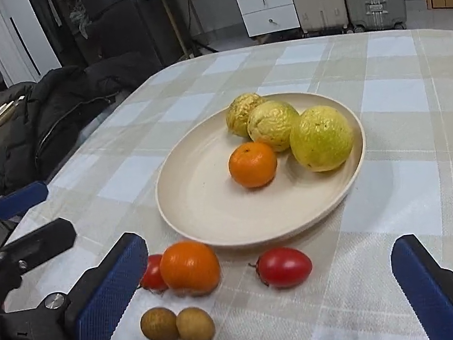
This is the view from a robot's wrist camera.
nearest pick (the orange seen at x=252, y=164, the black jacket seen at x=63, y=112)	The orange
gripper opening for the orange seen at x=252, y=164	4.9 cm
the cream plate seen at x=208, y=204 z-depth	30.8 cm
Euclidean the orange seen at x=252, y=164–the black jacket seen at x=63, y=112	84.8 cm
